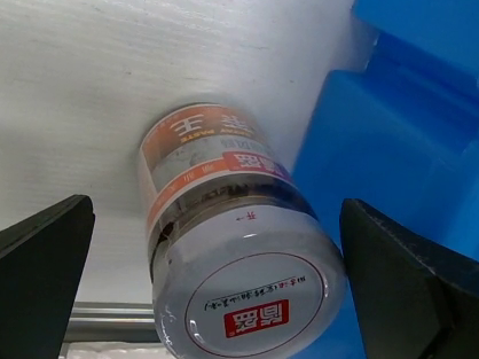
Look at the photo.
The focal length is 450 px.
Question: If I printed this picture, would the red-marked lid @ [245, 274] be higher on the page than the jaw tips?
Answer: no

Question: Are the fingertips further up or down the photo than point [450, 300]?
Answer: up

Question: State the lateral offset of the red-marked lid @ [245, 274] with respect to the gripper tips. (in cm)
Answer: right: 1.0cm

